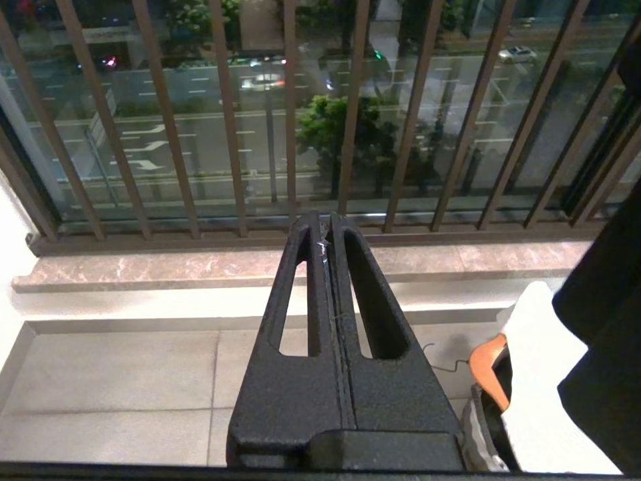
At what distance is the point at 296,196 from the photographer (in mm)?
1073

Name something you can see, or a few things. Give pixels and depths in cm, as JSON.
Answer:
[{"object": "laundry basket", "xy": [482, 435], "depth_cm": 83.3}]

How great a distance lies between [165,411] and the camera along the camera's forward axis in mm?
1113

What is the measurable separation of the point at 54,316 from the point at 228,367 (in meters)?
0.522

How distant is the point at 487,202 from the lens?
1.119 metres

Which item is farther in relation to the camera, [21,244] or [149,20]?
[21,244]

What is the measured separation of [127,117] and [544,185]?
97.9 centimetres

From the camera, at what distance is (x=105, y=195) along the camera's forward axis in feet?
3.403

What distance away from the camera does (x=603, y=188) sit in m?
1.091

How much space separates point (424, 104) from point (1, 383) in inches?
49.76

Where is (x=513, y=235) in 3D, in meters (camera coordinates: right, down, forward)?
(0.503, -0.014, 1.178)

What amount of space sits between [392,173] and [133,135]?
589 millimetres

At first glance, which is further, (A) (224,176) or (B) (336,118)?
(A) (224,176)

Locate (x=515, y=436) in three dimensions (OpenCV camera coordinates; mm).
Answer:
(361, 363, 827)

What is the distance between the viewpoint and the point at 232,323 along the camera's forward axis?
49.61 inches

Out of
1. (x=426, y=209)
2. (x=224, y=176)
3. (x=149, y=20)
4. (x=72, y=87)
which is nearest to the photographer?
(x=149, y=20)

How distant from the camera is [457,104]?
3.026ft

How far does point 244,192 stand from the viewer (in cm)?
104.7
